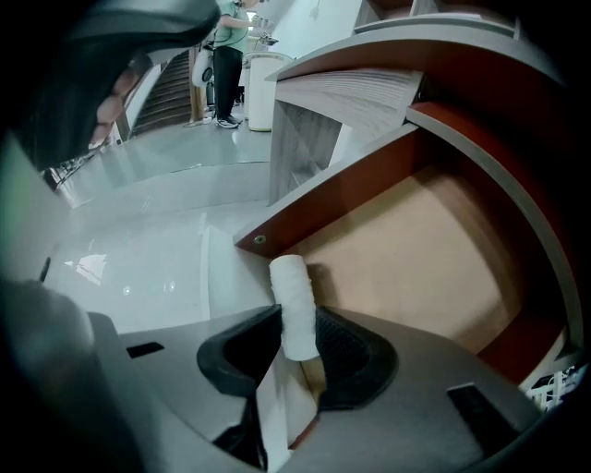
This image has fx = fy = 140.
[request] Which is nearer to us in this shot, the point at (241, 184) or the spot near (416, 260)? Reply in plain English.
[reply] Comparing how far the point at (241, 184) and the spot near (416, 260) are from the camera, the nearer is the spot near (416, 260).
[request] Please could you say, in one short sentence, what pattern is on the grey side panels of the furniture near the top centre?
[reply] The grey panels have a streaky wood-grain pattern.
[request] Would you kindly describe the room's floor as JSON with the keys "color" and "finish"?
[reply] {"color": "grey", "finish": "glossy"}
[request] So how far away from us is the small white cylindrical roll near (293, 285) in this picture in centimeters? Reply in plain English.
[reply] The distance from the camera to the small white cylindrical roll near (293, 285) is 10.8 centimetres.
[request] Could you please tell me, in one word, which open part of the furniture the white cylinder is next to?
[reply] Drawer
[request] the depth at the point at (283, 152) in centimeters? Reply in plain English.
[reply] Seen from the camera, the point at (283, 152) lies at a depth of 63.3 centimetres.
